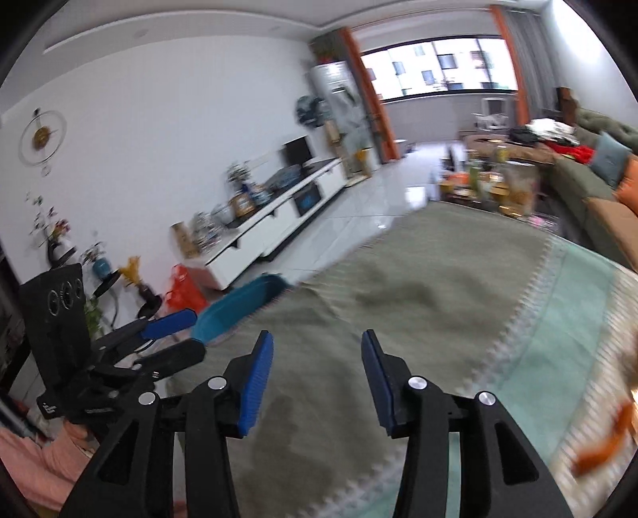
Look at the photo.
What's the as-the-crow-flies distance from the spot at pixel (408,122) to the spot at pixel (448,352)? Give it in cm. Roughly is fine.
Answer: 463 centimeters.
Along the viewing direction, how far away is the spot at pixel (444,388)? Give it in cm. Roughly is fine.
Answer: 14 centimeters.
So how far is the spot at pixel (333,453) from the spot at pixel (313,181)? Give it in cm. Roughly is fine.
Answer: 240 centimeters.
What distance is the spot at pixel (313,181) from the camera at? Give it in cm. Roughly is fine.
Answer: 229 centimeters.
Check whether the distance from the camera to the spot at pixel (408,122) exceeds 200 centimeters.
Answer: Yes.
How much further from the camera does the spot at pixel (333,453) appear to be than the spot at pixel (426,425)? Give it in cm. Roughly is fine.
Answer: 8 centimeters.
